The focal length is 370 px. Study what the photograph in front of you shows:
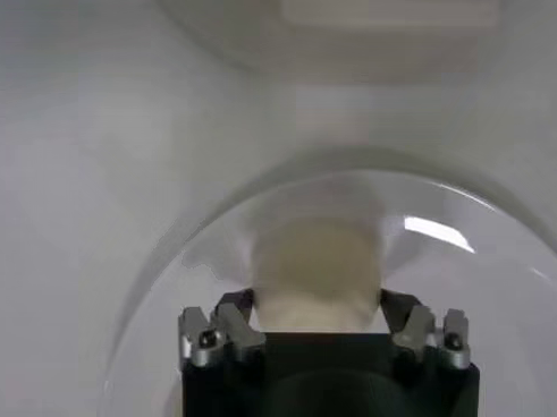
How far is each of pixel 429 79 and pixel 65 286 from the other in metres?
0.287

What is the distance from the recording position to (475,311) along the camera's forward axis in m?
0.236

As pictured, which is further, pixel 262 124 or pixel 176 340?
pixel 262 124

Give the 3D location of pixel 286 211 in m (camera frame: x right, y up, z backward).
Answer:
(0.005, -0.002, -0.230)

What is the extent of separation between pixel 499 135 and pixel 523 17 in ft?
0.307

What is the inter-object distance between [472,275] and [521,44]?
17.4 cm

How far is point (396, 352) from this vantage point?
15.1cm

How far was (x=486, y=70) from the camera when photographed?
0.851 feet

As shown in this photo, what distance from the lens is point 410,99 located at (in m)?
0.259

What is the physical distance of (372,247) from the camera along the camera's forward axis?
23.4 cm

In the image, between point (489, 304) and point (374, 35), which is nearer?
point (489, 304)

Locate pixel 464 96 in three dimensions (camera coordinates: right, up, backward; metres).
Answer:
(0.133, 0.080, -0.258)

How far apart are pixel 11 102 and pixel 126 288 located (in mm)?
153

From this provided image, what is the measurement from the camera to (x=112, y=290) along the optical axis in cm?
24.9

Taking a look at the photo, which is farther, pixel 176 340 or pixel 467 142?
pixel 467 142

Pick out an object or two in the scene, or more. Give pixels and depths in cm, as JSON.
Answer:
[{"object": "baozi", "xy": [317, 266], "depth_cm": 24.1}]

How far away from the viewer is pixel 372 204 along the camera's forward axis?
22.8 centimetres

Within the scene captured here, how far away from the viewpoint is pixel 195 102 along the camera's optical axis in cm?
26.3
